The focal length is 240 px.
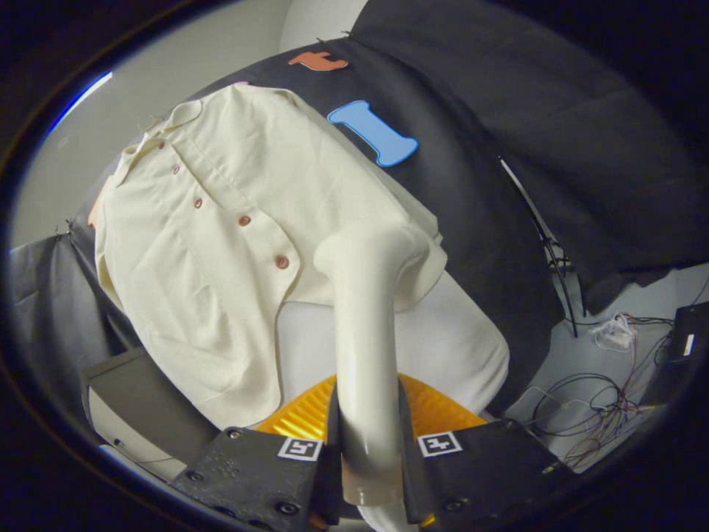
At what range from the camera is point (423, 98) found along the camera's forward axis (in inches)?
23.32

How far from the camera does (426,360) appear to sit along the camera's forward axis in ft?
0.740

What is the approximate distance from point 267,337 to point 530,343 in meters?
0.943

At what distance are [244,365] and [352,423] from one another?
0.616ft

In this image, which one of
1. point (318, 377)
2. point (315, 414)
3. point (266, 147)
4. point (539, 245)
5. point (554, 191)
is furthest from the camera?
point (539, 245)

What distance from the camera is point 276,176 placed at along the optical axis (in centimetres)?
26.4

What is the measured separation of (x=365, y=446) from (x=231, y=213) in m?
0.281

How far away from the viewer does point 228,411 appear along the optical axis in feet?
0.729

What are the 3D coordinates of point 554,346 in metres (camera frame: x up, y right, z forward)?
(-0.435, 0.957, 0.807)

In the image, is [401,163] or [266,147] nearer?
[266,147]

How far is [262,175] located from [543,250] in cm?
96.9

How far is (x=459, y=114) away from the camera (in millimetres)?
602

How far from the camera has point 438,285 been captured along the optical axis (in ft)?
0.780

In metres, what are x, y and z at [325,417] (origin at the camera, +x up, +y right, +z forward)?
(-0.079, -0.015, 0.090)

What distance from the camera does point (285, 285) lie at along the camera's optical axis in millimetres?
242

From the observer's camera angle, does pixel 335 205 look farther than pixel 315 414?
Yes

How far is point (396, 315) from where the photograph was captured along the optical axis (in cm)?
23.5

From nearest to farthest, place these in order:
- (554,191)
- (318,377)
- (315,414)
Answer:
(315,414) → (318,377) → (554,191)

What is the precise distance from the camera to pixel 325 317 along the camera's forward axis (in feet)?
0.790

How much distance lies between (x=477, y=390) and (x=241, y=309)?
0.285 meters

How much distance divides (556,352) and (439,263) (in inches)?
45.91

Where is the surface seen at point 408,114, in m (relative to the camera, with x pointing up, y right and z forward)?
(0.550, 0.159, 0.609)

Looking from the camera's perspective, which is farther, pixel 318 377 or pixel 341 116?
pixel 341 116
